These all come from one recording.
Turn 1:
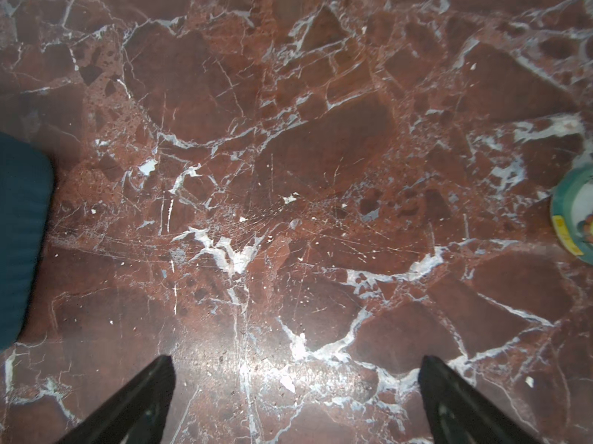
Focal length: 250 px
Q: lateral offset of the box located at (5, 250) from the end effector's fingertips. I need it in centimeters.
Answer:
Left 27.8 centimetres.
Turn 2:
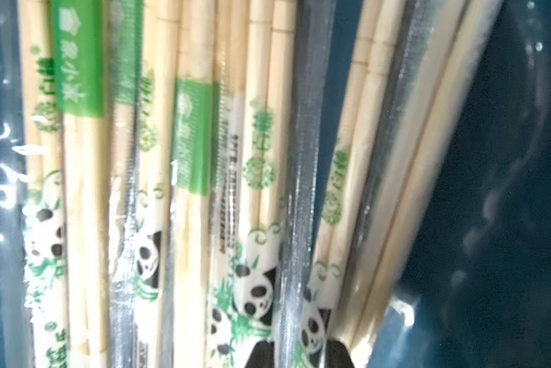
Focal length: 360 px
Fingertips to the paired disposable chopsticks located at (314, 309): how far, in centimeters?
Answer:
1.2 centimetres.
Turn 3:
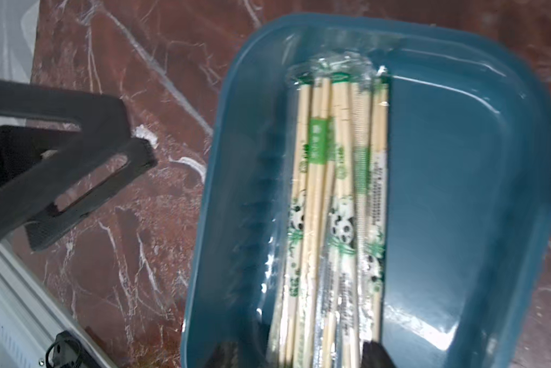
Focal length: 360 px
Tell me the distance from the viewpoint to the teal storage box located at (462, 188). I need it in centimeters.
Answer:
20.7 centimetres.
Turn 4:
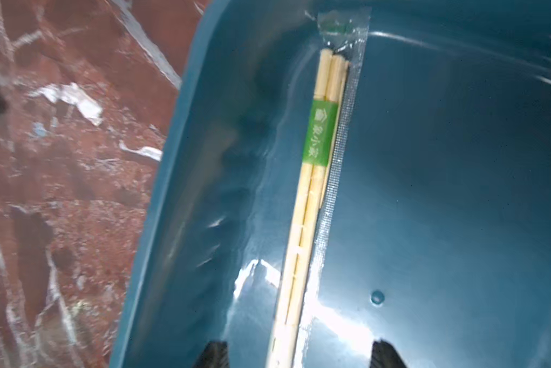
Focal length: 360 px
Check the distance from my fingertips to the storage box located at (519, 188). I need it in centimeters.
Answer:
10.9 centimetres.
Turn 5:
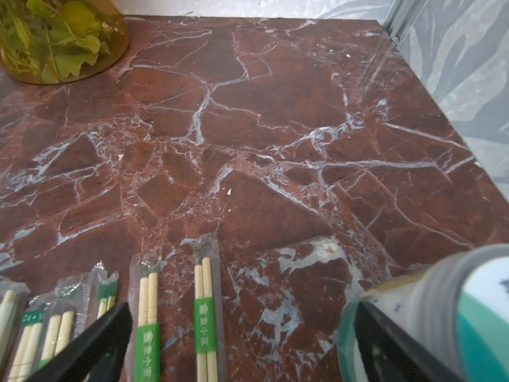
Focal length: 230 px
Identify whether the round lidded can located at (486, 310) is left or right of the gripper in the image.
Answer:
Right.
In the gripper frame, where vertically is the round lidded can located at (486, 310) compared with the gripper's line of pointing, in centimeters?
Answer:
Up 1.9 centimetres.
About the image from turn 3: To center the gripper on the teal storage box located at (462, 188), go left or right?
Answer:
Right.
